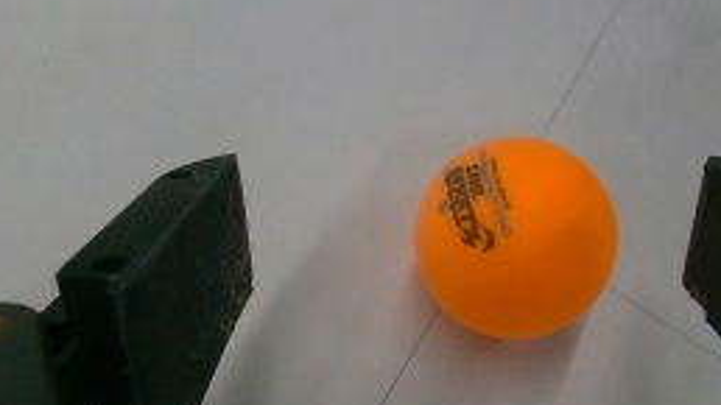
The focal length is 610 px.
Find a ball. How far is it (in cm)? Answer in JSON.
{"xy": [515, 224], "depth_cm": 10.5}
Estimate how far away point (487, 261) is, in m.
0.106
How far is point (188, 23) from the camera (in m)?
0.154
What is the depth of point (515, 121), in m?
0.165
